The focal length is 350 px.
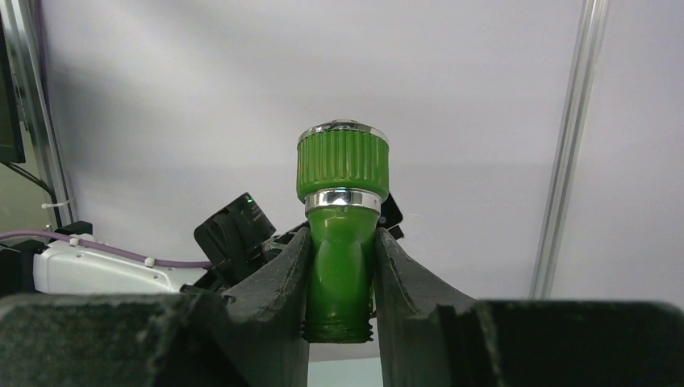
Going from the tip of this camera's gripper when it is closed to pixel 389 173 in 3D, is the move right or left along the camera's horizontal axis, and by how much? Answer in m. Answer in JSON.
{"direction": "right", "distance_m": 0.095}

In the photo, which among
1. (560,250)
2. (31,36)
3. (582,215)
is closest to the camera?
(31,36)

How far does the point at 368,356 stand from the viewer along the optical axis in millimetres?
806

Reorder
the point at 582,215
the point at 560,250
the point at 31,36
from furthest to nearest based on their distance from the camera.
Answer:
1. the point at 560,250
2. the point at 582,215
3. the point at 31,36

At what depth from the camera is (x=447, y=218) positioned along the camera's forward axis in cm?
77.3

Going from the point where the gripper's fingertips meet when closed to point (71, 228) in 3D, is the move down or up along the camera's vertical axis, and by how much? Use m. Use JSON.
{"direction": "down", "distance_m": 0.025}

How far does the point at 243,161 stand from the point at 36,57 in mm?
376

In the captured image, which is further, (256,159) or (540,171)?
(540,171)

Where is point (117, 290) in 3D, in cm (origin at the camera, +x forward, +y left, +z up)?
(37.4, 24.8, -10.5)

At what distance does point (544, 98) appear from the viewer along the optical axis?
2.357 ft

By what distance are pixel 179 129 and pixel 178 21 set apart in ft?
0.619

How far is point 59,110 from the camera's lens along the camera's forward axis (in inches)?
24.45

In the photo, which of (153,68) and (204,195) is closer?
(153,68)

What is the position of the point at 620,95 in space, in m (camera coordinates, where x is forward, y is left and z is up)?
(0.637, -0.511, 0.183)

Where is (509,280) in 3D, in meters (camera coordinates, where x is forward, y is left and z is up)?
(0.837, -0.398, -0.211)

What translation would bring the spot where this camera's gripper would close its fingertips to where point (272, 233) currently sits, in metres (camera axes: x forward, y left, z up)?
(0.213, 0.075, -0.023)

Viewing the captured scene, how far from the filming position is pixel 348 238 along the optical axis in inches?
4.73

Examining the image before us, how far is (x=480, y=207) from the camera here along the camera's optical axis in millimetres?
774

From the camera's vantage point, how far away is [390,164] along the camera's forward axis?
2.369 feet

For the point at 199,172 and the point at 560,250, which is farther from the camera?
the point at 560,250

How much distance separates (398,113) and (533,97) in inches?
11.38

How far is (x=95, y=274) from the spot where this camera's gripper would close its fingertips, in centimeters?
35.7

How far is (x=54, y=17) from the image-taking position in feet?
1.906

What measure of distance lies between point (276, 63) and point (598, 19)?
0.621 m

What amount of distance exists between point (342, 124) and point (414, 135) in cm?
60.6

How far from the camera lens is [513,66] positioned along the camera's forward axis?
692 millimetres

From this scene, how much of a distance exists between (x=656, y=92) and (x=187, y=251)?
2.990 feet
